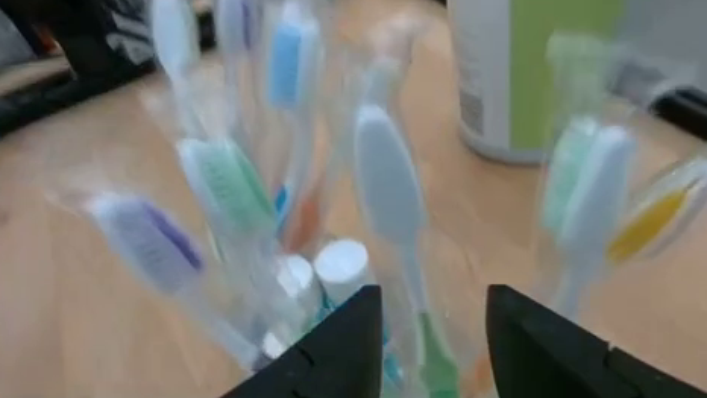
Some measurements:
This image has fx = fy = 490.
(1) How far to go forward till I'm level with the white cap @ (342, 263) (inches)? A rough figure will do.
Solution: approximately 3 inches
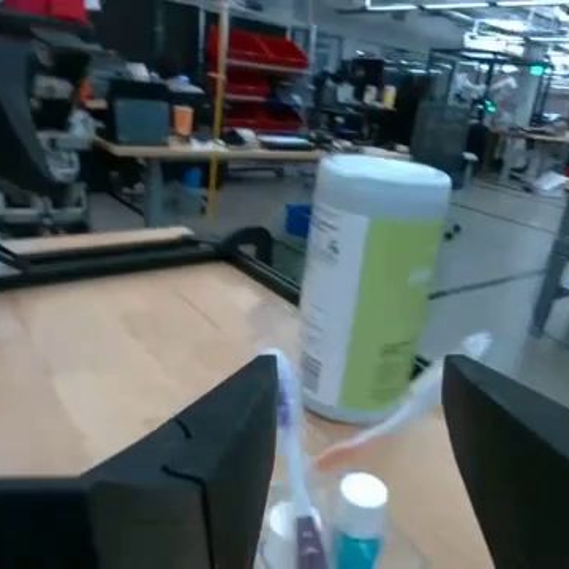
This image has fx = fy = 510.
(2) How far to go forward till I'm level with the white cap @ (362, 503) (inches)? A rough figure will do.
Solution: approximately 3 inches
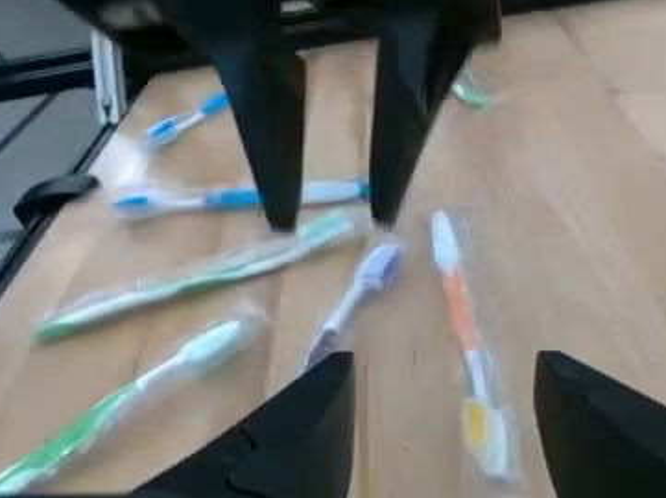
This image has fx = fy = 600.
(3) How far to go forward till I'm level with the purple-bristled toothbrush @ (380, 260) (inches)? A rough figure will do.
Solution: approximately 8 inches
